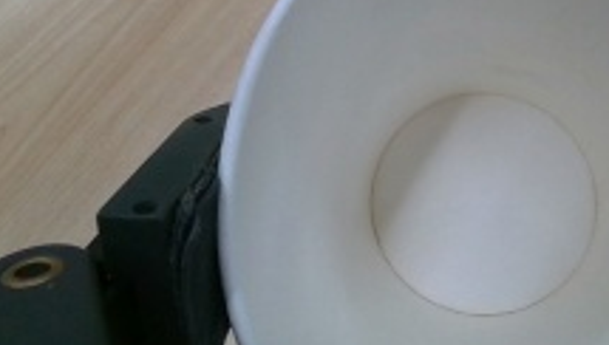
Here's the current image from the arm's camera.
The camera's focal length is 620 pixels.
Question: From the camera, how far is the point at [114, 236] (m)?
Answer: 0.072

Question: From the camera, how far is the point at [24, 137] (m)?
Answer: 0.228

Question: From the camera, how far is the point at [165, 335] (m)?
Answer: 0.076

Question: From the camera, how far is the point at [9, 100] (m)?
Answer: 0.233

